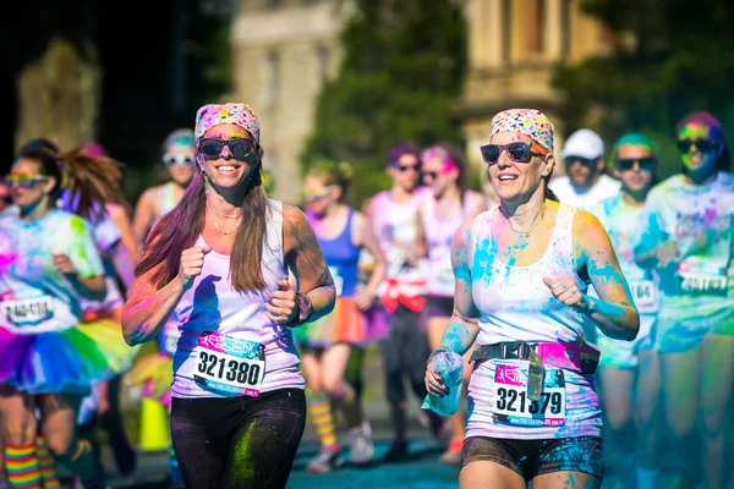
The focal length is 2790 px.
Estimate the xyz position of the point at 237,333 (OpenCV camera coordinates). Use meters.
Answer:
(-0.48, 0.33, 10.47)

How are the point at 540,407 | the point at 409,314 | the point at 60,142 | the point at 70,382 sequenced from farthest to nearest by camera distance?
the point at 60,142 → the point at 409,314 → the point at 70,382 → the point at 540,407

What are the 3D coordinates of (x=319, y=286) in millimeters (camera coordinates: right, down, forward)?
(-187, 168, 11063)

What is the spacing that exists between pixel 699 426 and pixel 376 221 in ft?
24.2

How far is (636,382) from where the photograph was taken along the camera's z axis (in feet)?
50.8

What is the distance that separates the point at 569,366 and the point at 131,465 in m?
8.90

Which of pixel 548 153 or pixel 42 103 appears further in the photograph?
pixel 42 103

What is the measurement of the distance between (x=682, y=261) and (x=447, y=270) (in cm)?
541

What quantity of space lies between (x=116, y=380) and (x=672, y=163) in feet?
49.8

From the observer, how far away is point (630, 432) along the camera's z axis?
1529 cm

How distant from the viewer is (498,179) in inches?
416

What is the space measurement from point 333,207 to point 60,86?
15882mm

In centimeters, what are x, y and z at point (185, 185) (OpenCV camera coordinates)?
(-119, -39, 1828)

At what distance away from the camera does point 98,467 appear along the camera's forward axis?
1538 centimetres

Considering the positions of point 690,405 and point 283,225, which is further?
point 690,405

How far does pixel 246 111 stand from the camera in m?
11.0

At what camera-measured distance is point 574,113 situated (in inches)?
2663

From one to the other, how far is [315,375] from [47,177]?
589cm

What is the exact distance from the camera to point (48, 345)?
14984mm

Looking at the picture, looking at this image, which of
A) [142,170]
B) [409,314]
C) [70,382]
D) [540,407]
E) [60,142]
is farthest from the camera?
[142,170]

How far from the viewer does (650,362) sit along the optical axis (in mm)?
15407

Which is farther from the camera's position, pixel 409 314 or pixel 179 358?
pixel 409 314

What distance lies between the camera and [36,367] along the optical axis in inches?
580
